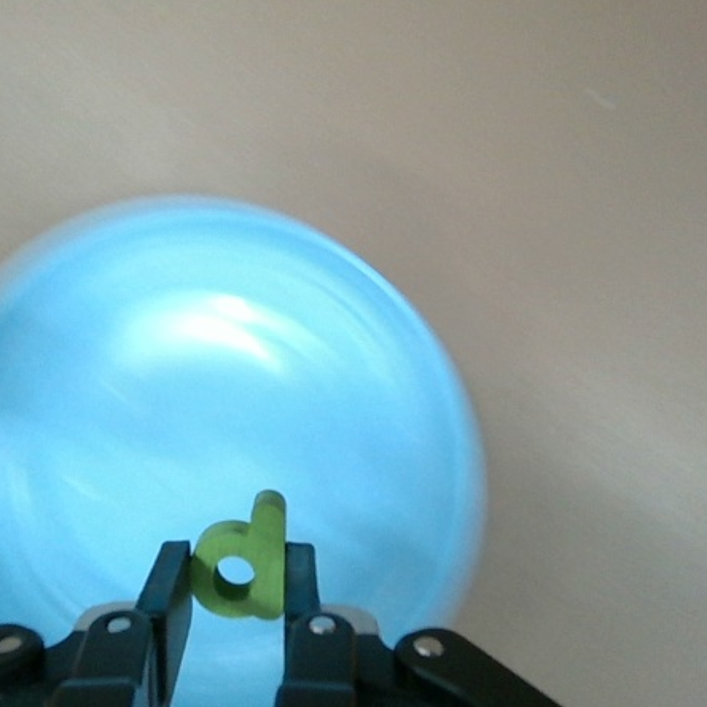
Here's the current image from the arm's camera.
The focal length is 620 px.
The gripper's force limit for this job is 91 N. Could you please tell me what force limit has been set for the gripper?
91 N
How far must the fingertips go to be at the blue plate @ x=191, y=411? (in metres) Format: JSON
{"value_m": 0.092}
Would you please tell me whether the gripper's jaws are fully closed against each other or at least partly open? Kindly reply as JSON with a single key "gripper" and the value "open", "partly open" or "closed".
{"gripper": "partly open"}
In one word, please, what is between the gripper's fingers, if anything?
Letter
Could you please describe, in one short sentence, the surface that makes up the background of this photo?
The background is a plain, smooth, beige-grey surface.
